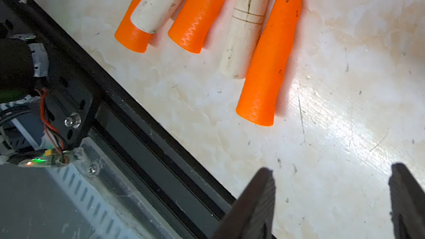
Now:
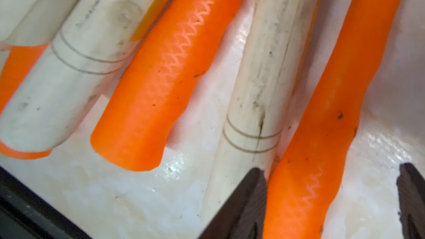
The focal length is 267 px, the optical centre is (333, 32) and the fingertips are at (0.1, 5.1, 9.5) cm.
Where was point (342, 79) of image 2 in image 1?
out of view
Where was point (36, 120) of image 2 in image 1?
[149, 10]
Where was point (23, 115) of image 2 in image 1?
[144, 7]
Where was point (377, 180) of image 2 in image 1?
[315, 51]
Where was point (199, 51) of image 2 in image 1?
out of view
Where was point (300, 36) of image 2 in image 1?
out of view
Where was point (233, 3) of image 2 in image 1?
out of view
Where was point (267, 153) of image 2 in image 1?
[253, 25]
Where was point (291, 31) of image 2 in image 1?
out of view
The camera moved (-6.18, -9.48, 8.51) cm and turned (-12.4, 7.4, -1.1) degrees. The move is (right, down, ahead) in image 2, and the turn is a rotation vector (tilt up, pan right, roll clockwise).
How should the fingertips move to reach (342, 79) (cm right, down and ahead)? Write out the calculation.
Match in image 1: out of view, so can't triangulate
Estimated depth ~ 10.2 cm
Right of the camera = (x - centre x) * depth / focal length = (342 - 333) * 10.2 / 267 = 0.3 cm
Down from the camera = (y - centre y) * depth / focal length = (79 - 32) * 10.2 / 267 = 1.8 cm
Offset = (right, down, depth) - fingertips = (0.3, 1.8, 10.2) - (0.1, 5.1, 9.5) = (0.2, -3.3, 0.7) cm
If I closed now, would that point be between the fingertips? no
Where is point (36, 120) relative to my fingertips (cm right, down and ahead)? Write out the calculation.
Match in image 1: (149, 10)
Lens distortion: small
Corrected for the turn = (149, 10) rotated by (12.4, -7.4, 1.1) degrees = (83, -61)
Disparity in y = -61 - 120 = -181 px
Pixels from centre = -61 - 32 = -93 px
Depth = (focal length * move down - pixels from centre * move ahead) / disparity = (267 * (-9.48) - (-93) * 8.51) / (-181) = (-2531.16 - (-791.43)) / (-181) = -1739.73 / (-181) = 9.6 cm
Right of the camera ~ -10.7 cm
Down from the camera ~ 3.0 cm
Offset = (right, down, depth) - fingertips = (-10.7, 3.0, 9.6) - (0.1, 5.1, 9.5) = (-10.8, -2.1, 0.1) cm
If I closed now, would that point be between the fingertips? no
